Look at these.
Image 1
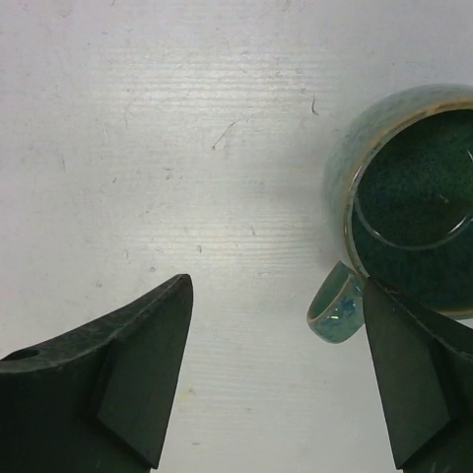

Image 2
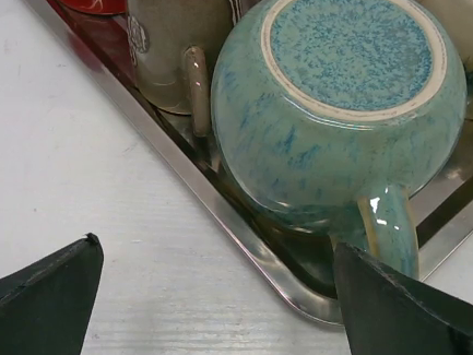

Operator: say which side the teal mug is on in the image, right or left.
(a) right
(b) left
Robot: a
